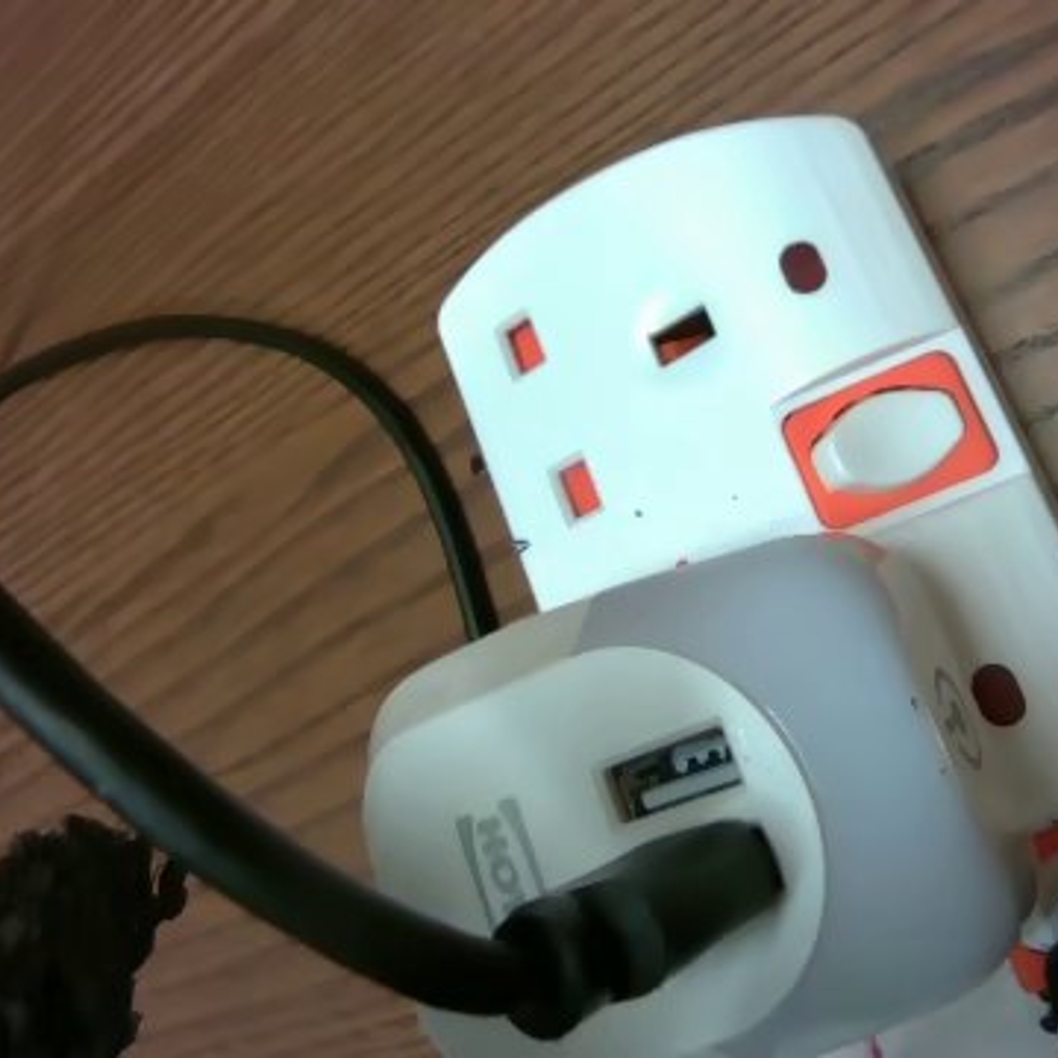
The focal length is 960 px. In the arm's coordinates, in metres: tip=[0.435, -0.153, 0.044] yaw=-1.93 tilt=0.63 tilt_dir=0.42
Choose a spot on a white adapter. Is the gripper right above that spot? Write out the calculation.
White adapter: at (659, 721)
Going straight down, the gripper lands at: (617, 875)
Gap right in the image: about 0.007 m
Gap up in the image: about 0.016 m
Image right, in the arm's axes = (cos(yaw), sin(yaw)) = (cos(-1.93), sin(-1.93)) = (-0.352, -0.936)
Image up, in the arm's axes = (-sin(yaw), cos(yaw)) = (0.936, -0.352)
Move = gap right * image right + gap up * image up = 0.007 * (-0.352, -0.936) + 0.016 * (0.936, -0.352) = (0.013, -0.012) m
Goal = tip + move = (0.435, -0.153) + (0.013, -0.012) = (0.448, -0.165) m
Length of the move = sqrt(0.013^2 + (-0.012)^2) = 0.018 m
Lined up (within 0.02 m)? 0.018 < 0.02, so yes
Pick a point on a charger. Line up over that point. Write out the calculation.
Charger: at (16, 662)
Going straight down, the gripper lands at: (617, 875)
Gap right in the image: about -0.013 m
Gap up in the image: about 0.026 m
Image right, in the arm's axes = (cos(yaw), sin(yaw)) = (cos(-1.93), sin(-1.93)) = (-0.352, -0.936)
Image up, in the arm's axes = (-sin(yaw), cos(yaw)) = (0.936, -0.352)
Move = gap right * image right + gap up * image up = -0.013 * (-0.352, -0.936) + 0.026 * (0.936, -0.352) = (0.029, 0.003) m
Goal = tip + move = (0.435, -0.153) + (0.029, 0.003) = (0.464, -0.150) m
Length of the move = sqrt(0.029^2 + 0.003^2) = 0.029 m
Lined up already (within 0.02 m)? 0.029 >= 0.02, so no
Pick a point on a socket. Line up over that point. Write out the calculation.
Socket: at (659, 295)
Going straight down, the gripper lands at: (617, 875)
Gap right in the image: about -0.009 m, after correcting for the viewing angle (in raw pixels, the point is right of the landing spot)
Gap up in the image: about 0.064 m
Image right, in the arm's axes = (cos(yaw), sin(yaw)) = (cos(-1.93), sin(-1.93)) = (-0.352, -0.936)
Image up, in the arm's axes = (-sin(yaw), cos(yaw)) = (0.936, -0.352)
Move = gap right * image right + gap up * image up = -0.009 * (-0.352, -0.936) + 0.064 * (0.936, -0.352) = (0.063, -0.014) m
Goal = tip + move = (0.435, -0.153) + (0.063, -0.014) = (0.498, -0.167) m
Length of the move = sqrt(0.063^2 + (-0.014)^2) = 0.065 m
Lined up already (within 0.02 m)? 0.065 >= 0.02, so no
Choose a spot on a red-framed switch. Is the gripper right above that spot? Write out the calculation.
Red-framed switch: at (891, 442)
Going straight down, the gripper lands at: (617, 875)
Gap right in the image: about 0.021 m
Gap up in the image: about 0.044 m
Image right, in the arm's axes = (cos(yaw), sin(yaw)) = (cos(-1.93), sin(-1.93)) = (-0.352, -0.936)
Image up, in the arm's axes = (-sin(yaw), cos(yaw)) = (0.936, -0.352)
Move = gap right * image right + gap up * image up = 0.021 * (-0.352, -0.936) + 0.044 * (0.936, -0.352) = (0.034, -0.035) m
Goal = tip + move = (0.435, -0.153) + (0.034, -0.035) = (0.469, -0.188) m
Length of the move = sqrt(0.034^2 + (-0.035)^2) = 0.049 m
Lined up (within 0.02 m)? 0.049 >= 0.02, so no
